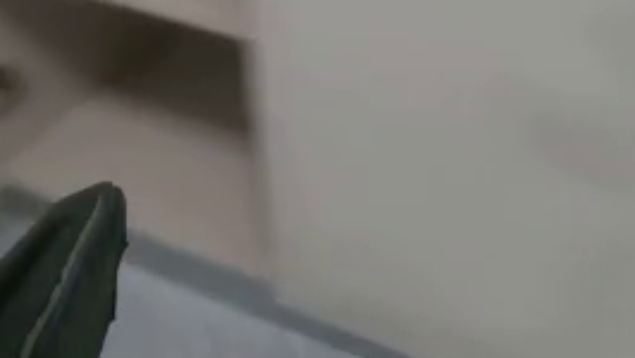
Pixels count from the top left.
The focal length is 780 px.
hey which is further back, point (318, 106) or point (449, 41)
Comparing point (449, 41) and point (318, 106), the more distant object is point (318, 106).

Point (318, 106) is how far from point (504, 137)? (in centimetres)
Going straight from point (504, 137) to point (318, 106) covers 14.8 centimeters.

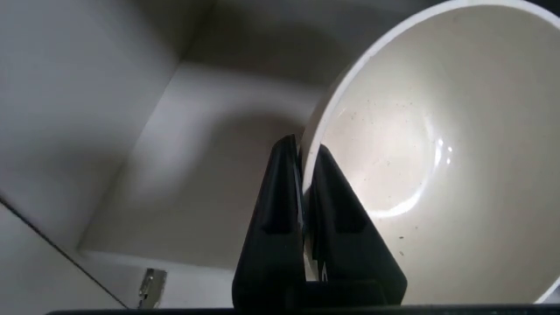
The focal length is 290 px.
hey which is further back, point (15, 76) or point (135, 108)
Comparing point (135, 108) and point (15, 76), the more distant object is point (135, 108).

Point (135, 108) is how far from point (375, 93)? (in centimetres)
Going straight from point (375, 93) to point (135, 108) covers 20.5 centimeters.

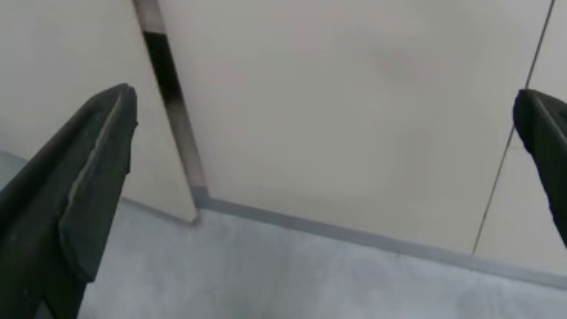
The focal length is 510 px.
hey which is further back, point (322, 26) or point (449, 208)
Comparing point (449, 208) and point (322, 26), the more distant object is point (449, 208).

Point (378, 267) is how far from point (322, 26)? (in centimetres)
Going straight from point (322, 26) to point (378, 267) covers 45.7 centimeters.

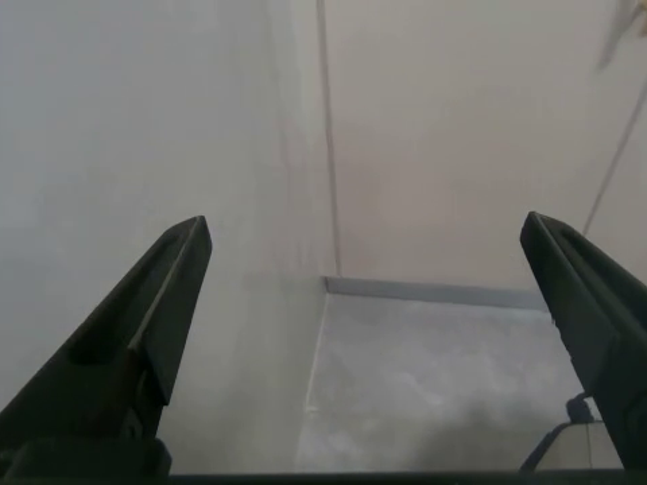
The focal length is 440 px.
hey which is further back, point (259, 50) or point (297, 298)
Comparing point (297, 298) and point (259, 50), the more distant object is point (297, 298).

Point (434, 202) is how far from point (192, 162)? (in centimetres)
Going straight from point (192, 162) to point (434, 202) covers 47.1 centimeters.

